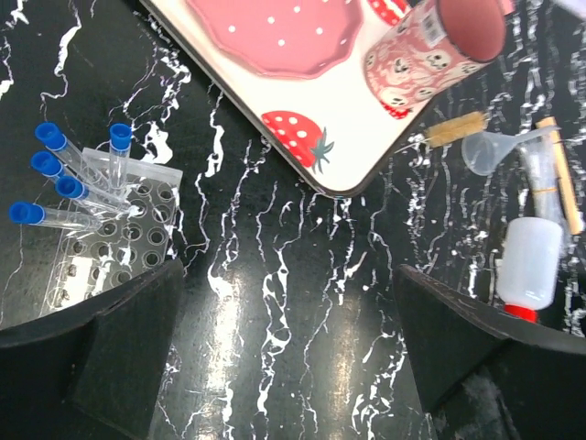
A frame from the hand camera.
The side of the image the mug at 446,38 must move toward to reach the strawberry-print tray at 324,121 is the left.
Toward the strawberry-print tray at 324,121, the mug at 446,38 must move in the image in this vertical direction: down.
